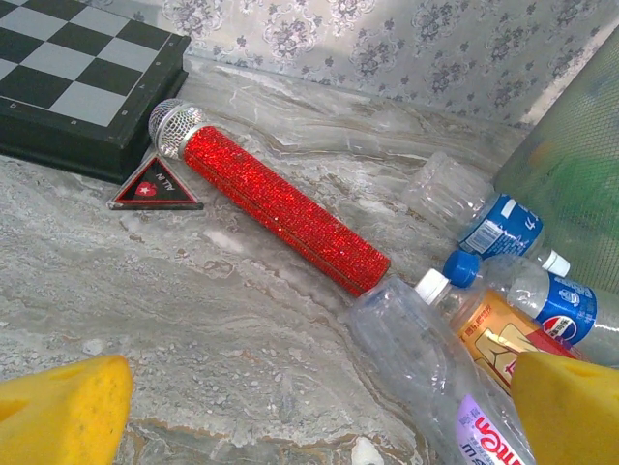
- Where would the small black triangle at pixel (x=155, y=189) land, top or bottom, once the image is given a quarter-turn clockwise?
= top
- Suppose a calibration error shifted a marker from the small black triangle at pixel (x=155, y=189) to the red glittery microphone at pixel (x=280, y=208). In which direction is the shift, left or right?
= right
